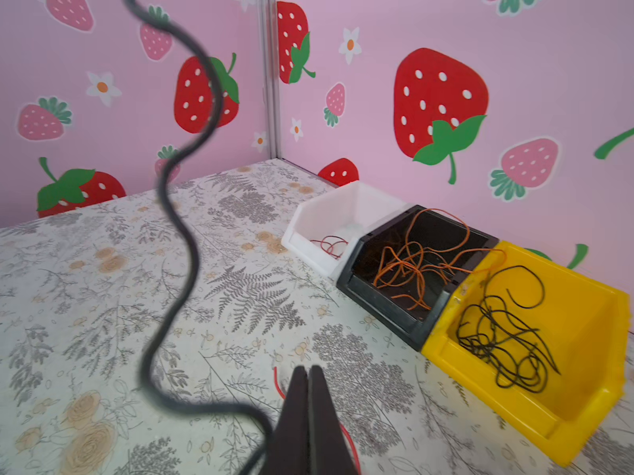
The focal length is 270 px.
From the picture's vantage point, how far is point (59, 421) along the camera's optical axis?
242mm

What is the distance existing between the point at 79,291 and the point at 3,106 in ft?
1.31

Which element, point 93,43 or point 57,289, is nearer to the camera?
point 57,289

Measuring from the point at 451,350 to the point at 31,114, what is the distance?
0.80m

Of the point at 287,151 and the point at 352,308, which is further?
the point at 287,151

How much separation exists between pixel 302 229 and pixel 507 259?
28.2cm

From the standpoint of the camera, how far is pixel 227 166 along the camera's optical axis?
800mm

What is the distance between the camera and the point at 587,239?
1.230 feet

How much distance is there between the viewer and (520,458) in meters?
0.24

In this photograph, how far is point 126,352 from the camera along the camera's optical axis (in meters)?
0.30

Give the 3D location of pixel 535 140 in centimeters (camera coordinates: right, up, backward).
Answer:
(30.7, 12.9, -38.3)

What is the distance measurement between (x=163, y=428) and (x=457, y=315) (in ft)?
0.98

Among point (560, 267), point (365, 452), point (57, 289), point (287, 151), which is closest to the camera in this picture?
point (365, 452)

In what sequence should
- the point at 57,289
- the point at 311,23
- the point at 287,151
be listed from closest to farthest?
the point at 57,289, the point at 311,23, the point at 287,151

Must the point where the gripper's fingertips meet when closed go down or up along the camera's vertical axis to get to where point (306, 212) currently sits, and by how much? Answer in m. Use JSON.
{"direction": "up", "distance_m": 0.086}

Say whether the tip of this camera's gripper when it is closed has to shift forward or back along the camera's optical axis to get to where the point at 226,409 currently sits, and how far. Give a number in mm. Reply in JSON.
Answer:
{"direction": "forward", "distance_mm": 161}

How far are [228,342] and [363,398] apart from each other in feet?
0.53

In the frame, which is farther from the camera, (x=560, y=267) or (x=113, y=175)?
(x=113, y=175)

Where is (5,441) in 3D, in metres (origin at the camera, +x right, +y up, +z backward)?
(-0.274, -0.168, -0.228)

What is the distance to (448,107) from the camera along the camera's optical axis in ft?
1.49

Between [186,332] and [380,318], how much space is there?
0.23 m

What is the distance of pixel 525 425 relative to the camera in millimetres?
227

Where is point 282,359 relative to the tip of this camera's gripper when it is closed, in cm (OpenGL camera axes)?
(-3.5, -7.9, -20.5)

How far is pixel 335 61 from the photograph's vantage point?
597 mm

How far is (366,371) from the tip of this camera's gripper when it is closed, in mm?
222

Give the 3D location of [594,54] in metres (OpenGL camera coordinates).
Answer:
(0.323, 0.201, -0.318)

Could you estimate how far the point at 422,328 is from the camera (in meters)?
0.28
